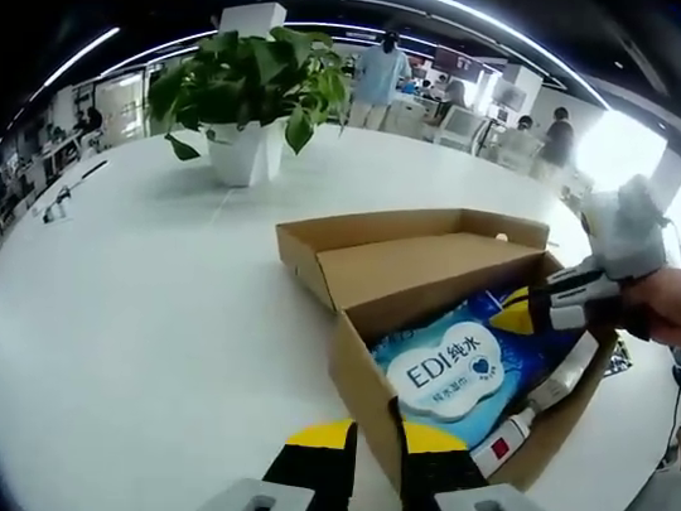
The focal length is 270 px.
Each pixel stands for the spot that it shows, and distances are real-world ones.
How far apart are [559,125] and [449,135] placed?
1573mm

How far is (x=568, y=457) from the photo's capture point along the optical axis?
0.455 feet

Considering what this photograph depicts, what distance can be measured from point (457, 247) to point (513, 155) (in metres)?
2.993

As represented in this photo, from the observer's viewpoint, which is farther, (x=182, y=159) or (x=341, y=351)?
(x=182, y=159)

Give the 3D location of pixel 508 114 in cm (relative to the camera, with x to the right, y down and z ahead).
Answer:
(205.9, -197.9, 261.0)

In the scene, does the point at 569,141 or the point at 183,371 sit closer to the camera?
the point at 183,371

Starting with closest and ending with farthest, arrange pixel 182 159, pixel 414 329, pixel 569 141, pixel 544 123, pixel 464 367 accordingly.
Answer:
1. pixel 464 367
2. pixel 414 329
3. pixel 182 159
4. pixel 569 141
5. pixel 544 123

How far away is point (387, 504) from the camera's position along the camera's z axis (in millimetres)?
130

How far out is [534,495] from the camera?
4.58 inches

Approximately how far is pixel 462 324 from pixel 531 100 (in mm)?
5686

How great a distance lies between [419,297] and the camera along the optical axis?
0.650ft

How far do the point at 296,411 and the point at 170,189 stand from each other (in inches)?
19.11

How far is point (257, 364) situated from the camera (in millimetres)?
216

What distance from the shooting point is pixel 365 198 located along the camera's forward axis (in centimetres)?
46.9

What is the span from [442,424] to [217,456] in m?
0.177

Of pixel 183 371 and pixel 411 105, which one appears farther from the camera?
pixel 411 105

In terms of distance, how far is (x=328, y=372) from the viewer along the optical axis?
0.211 meters

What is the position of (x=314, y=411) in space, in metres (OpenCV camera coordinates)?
(-0.025, 0.125, 0.188)

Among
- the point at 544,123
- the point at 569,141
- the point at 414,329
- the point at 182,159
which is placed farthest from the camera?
the point at 544,123

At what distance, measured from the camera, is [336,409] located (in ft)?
0.628

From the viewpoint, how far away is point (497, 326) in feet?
0.696

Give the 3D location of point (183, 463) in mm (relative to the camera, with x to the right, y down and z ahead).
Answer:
(-136, 153, 135)

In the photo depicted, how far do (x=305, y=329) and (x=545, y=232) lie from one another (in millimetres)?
323
